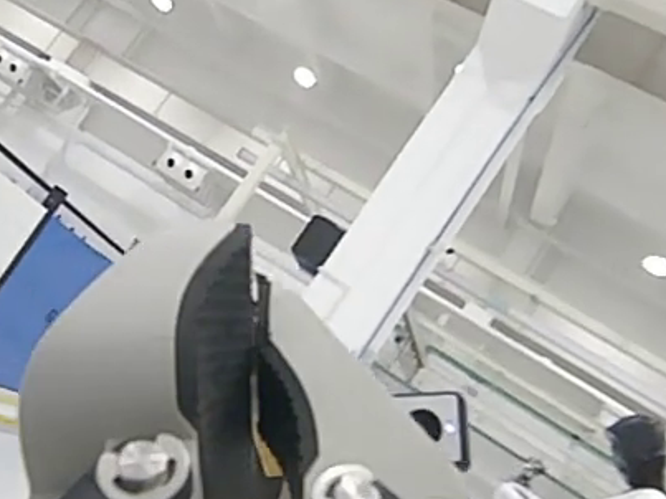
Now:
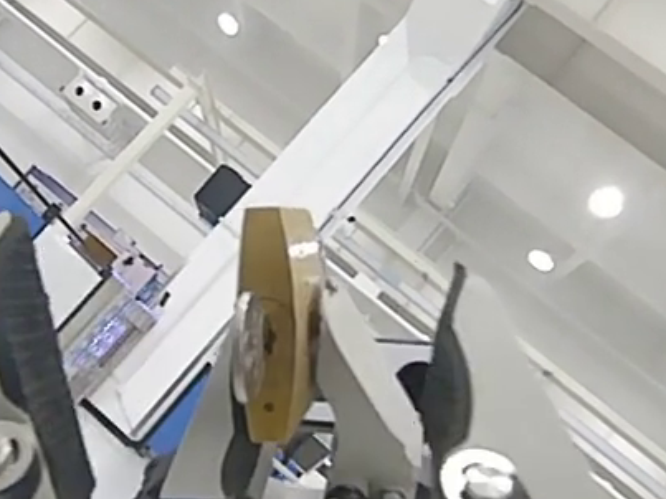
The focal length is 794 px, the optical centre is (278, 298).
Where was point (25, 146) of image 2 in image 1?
[125, 223]
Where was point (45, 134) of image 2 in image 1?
[143, 209]
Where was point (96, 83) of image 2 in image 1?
[186, 153]
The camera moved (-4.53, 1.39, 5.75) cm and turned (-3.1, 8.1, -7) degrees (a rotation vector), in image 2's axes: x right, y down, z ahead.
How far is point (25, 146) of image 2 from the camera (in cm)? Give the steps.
Match in image 1: (125, 223)
Lens distortion: small
Without the rotation = (125, 223) rotated by (3.1, -8.1, 7) degrees = (17, 150)
Shift in x = 17 − 25 = -8 px, too small to triangulate
Estimated depth ≈ 698.7 cm
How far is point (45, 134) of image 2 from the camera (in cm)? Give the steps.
Match in image 1: (143, 209)
Lens distortion: small
Without the rotation = (143, 209) rotated by (3.1, -8.1, 7) degrees = (38, 138)
Shift in x = 38 − 45 = -7 px, too small to triangulate
Estimated depth ≈ 700.7 cm
